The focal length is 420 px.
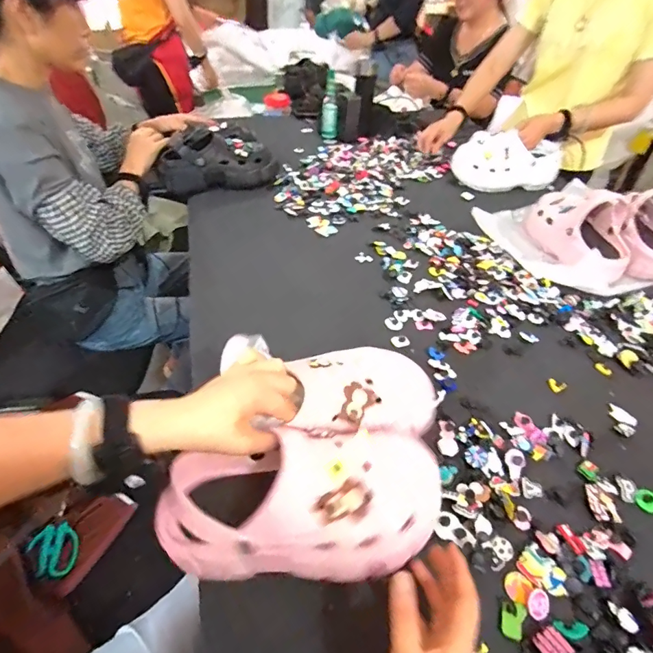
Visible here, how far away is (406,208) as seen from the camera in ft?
3.239

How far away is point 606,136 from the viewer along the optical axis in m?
1.210

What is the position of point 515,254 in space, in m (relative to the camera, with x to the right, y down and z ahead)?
(0.379, -0.145, 0.846)

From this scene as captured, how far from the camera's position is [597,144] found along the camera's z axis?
1.198 meters

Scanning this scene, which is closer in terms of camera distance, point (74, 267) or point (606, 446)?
point (606, 446)

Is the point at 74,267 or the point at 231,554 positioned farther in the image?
the point at 74,267

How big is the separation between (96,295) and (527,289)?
95.4 cm

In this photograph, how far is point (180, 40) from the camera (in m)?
1.697

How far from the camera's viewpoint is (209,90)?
1.956m

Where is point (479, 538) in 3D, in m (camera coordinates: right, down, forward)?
(0.157, 0.218, 0.435)

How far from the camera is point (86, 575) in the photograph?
686mm

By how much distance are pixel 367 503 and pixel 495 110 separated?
193.9cm

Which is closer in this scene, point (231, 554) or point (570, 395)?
point (231, 554)

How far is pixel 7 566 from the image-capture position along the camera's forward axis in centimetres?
62.6

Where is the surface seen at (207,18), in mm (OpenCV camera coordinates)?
(-591, -1530, 2091)

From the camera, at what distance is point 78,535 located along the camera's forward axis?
736 millimetres

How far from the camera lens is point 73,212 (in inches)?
32.16

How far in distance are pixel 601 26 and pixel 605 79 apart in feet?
0.390

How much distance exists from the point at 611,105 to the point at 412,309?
2.620ft

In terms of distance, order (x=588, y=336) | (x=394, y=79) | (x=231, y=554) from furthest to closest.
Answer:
(x=394, y=79) → (x=588, y=336) → (x=231, y=554)

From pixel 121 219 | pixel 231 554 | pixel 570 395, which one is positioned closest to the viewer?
pixel 231 554

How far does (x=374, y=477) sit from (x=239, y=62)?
2229 mm

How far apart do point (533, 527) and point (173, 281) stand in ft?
3.762
